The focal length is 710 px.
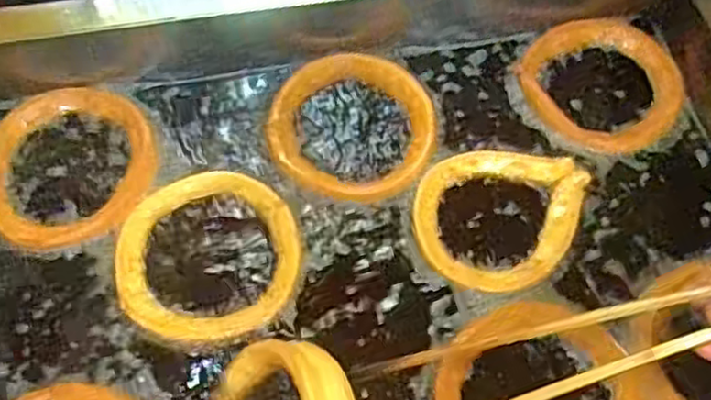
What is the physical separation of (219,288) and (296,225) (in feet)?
0.295

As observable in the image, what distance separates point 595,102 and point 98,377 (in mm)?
551

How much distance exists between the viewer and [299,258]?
64.4 cm

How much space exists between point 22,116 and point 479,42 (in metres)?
0.488

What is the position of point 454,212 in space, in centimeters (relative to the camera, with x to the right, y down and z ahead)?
(9.4, 1.2, 67.1)

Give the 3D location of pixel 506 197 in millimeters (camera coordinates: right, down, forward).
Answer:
(144, -2, 682)

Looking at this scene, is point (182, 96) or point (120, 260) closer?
point (120, 260)

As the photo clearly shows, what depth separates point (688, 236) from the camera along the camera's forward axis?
0.673 metres

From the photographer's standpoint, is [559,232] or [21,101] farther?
[21,101]

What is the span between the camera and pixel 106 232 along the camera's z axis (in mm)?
657

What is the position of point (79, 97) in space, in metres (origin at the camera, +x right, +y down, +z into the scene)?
(-0.283, -0.105, 0.730)

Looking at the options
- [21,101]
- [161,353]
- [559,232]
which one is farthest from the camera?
[21,101]

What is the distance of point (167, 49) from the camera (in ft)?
2.457

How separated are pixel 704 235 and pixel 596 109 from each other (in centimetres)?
16.6

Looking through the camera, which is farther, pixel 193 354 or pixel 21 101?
pixel 21 101

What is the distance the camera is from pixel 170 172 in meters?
0.692

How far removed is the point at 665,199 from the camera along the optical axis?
69.2 centimetres

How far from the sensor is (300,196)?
2.225 feet

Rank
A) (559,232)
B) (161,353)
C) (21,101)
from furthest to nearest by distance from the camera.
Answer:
(21,101), (559,232), (161,353)

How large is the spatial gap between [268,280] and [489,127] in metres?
0.276

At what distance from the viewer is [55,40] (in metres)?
0.733

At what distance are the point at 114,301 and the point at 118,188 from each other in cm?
11.6

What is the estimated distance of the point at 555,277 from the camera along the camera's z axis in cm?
64.4
